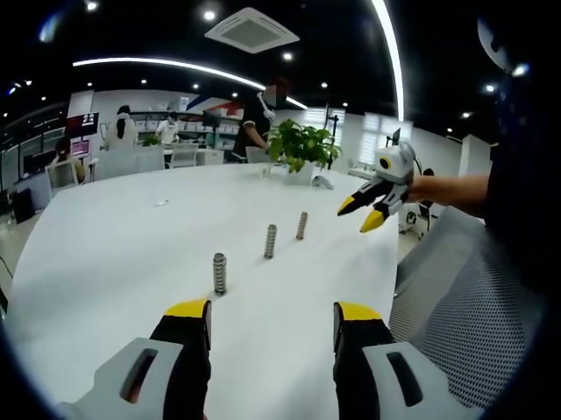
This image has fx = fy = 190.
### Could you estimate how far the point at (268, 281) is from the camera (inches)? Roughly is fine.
Its depth is about 10in.

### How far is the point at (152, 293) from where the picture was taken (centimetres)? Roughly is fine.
Looks like 18cm.

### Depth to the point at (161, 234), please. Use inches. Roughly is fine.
It's roughly 12in from the lens.

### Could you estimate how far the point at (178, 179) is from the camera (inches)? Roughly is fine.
It's 30in away.

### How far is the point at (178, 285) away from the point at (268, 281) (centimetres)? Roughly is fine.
roughly 13cm

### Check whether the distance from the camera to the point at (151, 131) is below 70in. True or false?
False.

